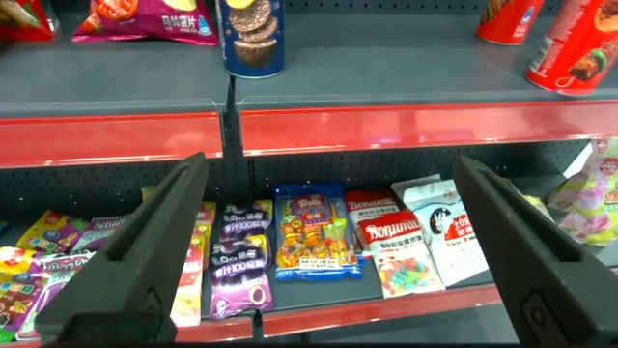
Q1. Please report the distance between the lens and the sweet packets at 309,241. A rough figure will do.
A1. Roughly 63 cm

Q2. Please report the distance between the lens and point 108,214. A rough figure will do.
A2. Roughly 73 cm

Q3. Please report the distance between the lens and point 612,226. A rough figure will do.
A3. Roughly 67 cm

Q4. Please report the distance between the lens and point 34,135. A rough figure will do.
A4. Roughly 26 cm

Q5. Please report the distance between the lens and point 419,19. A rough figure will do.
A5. Roughly 51 cm

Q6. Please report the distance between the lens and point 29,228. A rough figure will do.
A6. Roughly 68 cm

